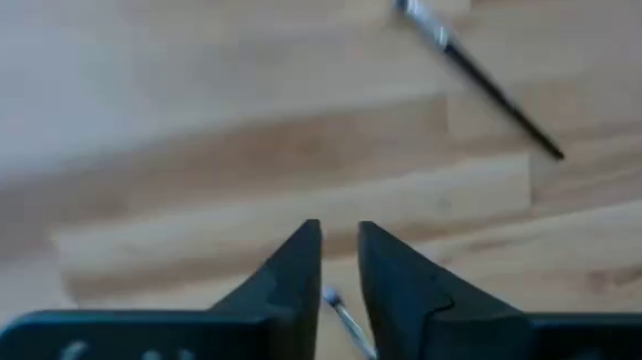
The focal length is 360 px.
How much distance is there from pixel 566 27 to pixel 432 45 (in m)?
0.083

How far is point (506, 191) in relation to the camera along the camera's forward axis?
0.750 ft

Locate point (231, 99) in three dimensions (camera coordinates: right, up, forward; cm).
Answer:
(-4.9, 4.5, 19.7)

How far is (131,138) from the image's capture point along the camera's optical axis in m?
0.194

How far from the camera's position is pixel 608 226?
9.54 inches

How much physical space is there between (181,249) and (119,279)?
0.134 ft

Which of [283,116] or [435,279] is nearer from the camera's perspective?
[435,279]

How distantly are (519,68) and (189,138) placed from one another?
0.642ft

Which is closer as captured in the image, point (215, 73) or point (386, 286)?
point (386, 286)

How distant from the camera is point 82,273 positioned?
205 mm

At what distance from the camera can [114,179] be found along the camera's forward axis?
19.7cm

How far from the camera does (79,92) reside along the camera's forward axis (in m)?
0.187

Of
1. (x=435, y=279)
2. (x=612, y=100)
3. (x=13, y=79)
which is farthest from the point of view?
(x=612, y=100)

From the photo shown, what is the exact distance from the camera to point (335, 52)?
19.9 centimetres

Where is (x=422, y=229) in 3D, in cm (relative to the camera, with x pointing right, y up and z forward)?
(6.3, -3.1, 22.6)

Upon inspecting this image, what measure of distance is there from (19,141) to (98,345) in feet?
0.691

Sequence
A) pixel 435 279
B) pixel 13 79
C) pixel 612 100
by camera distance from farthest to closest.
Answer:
pixel 612 100 > pixel 13 79 > pixel 435 279

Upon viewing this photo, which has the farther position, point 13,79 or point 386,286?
point 13,79

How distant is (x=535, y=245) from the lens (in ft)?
0.782

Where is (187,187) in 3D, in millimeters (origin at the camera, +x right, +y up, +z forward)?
(-76, -4, 203)

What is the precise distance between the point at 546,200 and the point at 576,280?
6.4 centimetres

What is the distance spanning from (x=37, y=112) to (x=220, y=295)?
0.143 m

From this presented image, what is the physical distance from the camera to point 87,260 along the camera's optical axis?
204 mm
